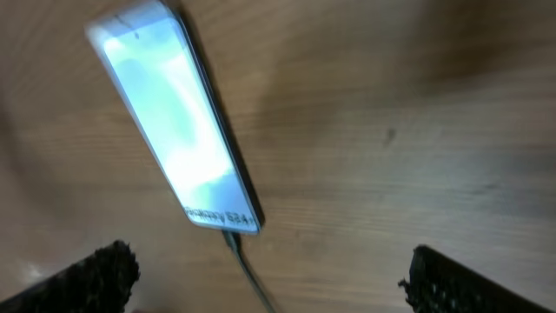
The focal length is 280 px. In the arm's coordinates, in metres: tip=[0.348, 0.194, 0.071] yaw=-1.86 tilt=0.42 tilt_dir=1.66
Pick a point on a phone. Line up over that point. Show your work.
Phone: at (143, 42)
Spot straight below the gripper: (333, 143)
Gap right in the picture ≈ -0.113 m
Gap up in the picture ≈ 0.047 m
Picture right, in the arm's axes = (cos(yaw), sin(yaw)) = (cos(-1.86), sin(-1.86)) = (-0.285, -0.958)
Picture up, in the arm's axes = (-sin(yaw), cos(yaw)) = (0.958, -0.285)
Move = gap right × picture right + gap up × picture up = -0.113 × (-0.285, -0.958) + 0.047 × (0.958, -0.285) = (0.077, 0.095) m
New position = tip + move = (0.348, 0.194) + (0.077, 0.095) = (0.425, 0.289) m
Length of the move = √(0.077² + 0.095²) = 0.122 m
Lined up to begin with (within 0.02 m)? 0.122 ≥ 0.02, so no
